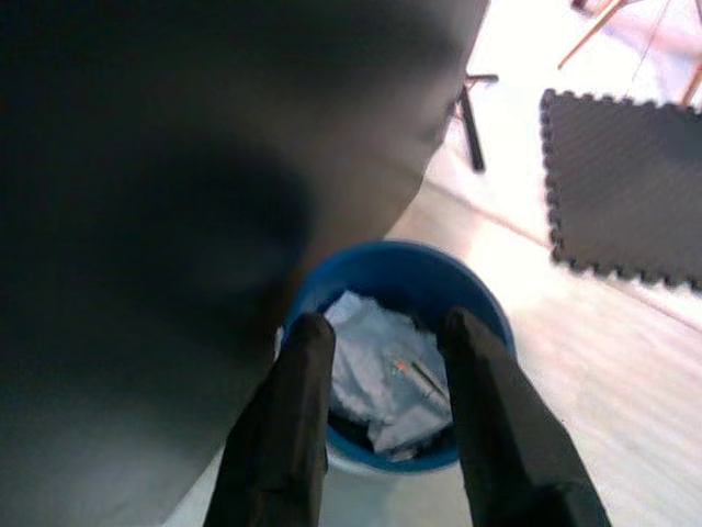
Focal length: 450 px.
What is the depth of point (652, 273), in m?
0.890
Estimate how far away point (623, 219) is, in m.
0.945
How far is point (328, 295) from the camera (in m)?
0.614
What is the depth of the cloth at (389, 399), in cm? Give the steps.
True span: about 19.2 cm
Endpoints: (385, 310), (392, 451)
Span in the image = sqrt((392 - 385)^2 + (451 - 310)^2) = 141 px
Distance = focal length * true span / span in the image = 450 * 19.2 / 141 = 61.3 cm
